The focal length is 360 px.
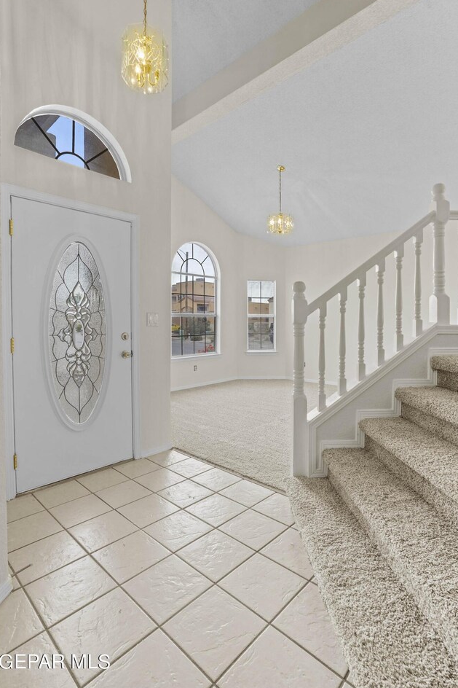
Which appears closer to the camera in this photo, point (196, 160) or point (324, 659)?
point (324, 659)

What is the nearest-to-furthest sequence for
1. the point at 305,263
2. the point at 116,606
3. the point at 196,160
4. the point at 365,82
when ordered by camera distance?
the point at 116,606
the point at 365,82
the point at 196,160
the point at 305,263

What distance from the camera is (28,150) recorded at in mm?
2363

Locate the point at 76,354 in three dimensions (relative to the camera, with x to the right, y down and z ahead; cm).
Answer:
(-115, 8, 269)

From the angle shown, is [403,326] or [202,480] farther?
[403,326]

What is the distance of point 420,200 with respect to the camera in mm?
5083

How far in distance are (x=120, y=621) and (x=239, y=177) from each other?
5.60 metres

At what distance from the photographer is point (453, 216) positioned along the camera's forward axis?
2547 mm

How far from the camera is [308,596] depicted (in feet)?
5.06

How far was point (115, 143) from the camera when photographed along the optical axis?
2.82 meters

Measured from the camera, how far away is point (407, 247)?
19.5 feet

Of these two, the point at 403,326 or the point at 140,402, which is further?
the point at 403,326

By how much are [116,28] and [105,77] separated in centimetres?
44

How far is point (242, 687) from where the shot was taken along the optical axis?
116 cm

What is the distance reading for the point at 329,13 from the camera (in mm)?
2812

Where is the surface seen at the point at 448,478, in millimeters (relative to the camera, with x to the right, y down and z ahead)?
(931, 571, 1515)

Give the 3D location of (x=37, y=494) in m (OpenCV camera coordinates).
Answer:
(-1.32, 1.04, 2.46)

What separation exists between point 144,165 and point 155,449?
8.08 feet

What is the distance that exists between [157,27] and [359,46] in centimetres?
179

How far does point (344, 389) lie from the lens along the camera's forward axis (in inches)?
97.2

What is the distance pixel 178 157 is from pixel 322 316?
438cm

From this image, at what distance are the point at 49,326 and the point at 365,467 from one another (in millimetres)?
2294

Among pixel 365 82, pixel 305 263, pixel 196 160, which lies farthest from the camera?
pixel 305 263
